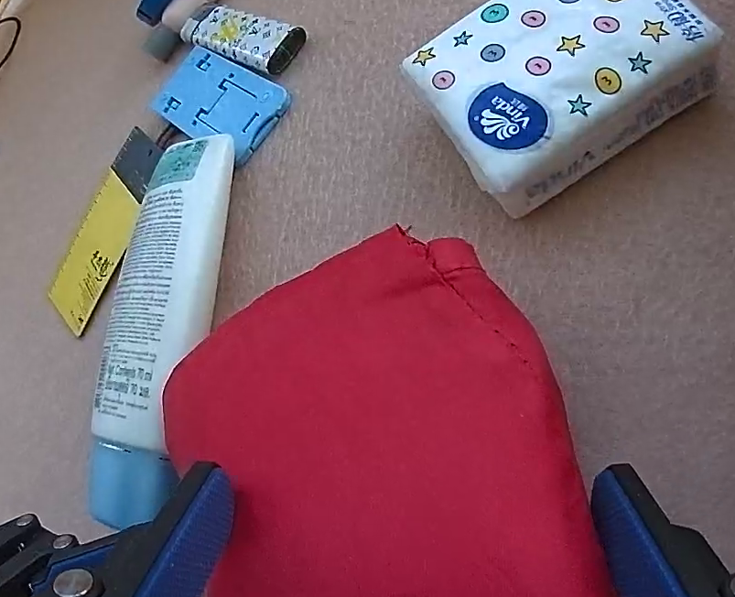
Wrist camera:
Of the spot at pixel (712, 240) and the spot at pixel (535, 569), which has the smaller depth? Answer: the spot at pixel (535, 569)
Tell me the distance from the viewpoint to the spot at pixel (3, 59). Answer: ~44.2 centimetres
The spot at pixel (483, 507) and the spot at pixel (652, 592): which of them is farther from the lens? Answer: the spot at pixel (483, 507)
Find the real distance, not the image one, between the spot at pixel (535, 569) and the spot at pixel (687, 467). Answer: ~5.2 centimetres
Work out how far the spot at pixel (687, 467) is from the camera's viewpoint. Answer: ~11.4 centimetres
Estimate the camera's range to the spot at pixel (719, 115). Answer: ~12.9 centimetres
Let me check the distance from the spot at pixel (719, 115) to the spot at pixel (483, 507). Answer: ~12.2 centimetres
